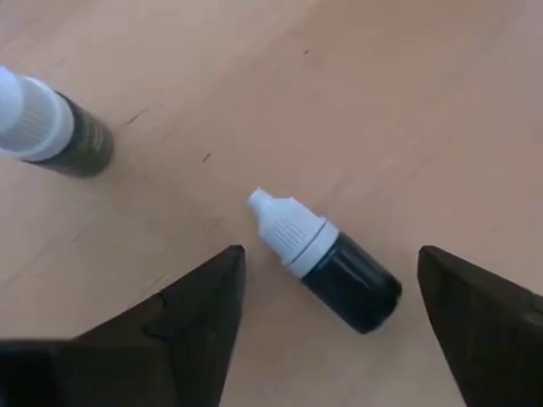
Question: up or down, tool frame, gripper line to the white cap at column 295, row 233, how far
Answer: 1.4cm up

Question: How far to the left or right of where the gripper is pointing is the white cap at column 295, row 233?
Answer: 0.9cm left

